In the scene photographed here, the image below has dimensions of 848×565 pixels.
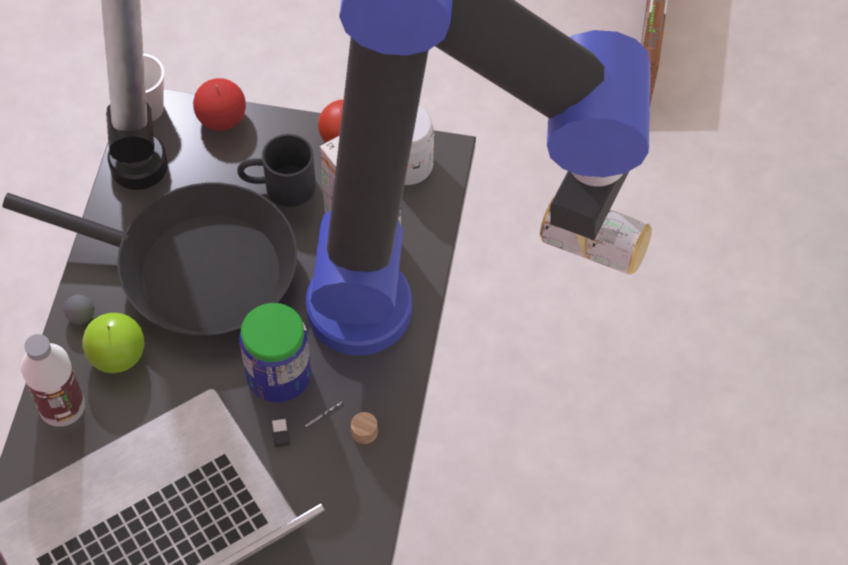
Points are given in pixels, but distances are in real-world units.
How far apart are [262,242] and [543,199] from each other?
1223 mm

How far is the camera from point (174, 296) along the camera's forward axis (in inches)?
85.41

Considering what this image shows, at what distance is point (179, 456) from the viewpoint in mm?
2042

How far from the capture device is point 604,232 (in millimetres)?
1915

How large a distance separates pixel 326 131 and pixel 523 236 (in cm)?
109.8

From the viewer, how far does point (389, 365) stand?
83.66 inches

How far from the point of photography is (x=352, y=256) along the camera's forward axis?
1.968m

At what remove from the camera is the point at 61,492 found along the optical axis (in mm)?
2015

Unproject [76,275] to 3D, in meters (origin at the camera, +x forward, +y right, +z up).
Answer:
(2.189, -0.472, 0.009)

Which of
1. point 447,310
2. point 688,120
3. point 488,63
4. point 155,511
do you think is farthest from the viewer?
point 688,120

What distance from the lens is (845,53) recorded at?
3.541 meters

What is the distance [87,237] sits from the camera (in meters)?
2.219

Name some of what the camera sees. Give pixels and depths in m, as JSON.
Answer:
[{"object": "jar", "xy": [275, 352], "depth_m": 1.991}, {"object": "bottle", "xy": [51, 381], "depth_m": 1.974}]

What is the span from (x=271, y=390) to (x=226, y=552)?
0.215 m

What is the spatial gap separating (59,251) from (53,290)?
3.66 inches

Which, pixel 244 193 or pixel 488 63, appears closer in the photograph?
pixel 488 63

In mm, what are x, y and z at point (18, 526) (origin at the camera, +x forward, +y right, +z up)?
(1991, -501, -302)

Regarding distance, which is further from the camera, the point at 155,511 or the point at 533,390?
the point at 533,390
